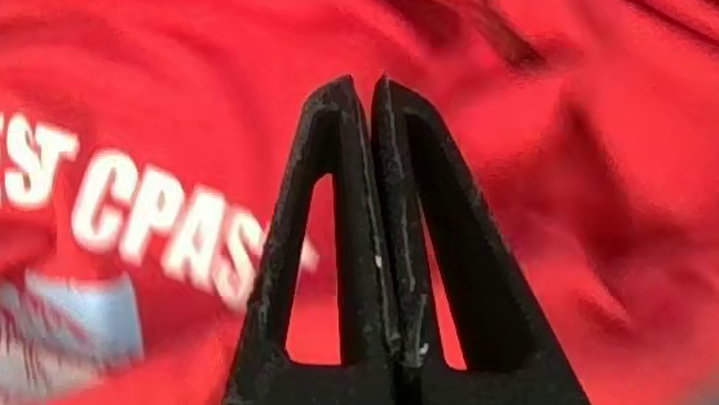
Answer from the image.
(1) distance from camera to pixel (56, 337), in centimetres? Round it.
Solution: approximately 24 centimetres
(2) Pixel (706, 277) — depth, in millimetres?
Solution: approximately 189 millimetres
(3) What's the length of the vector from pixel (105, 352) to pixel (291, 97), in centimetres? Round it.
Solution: approximately 9 centimetres
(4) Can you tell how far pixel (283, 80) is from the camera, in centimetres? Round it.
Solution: approximately 22 centimetres
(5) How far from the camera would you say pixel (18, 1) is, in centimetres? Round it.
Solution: approximately 23 centimetres
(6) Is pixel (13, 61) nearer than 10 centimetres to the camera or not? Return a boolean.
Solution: false
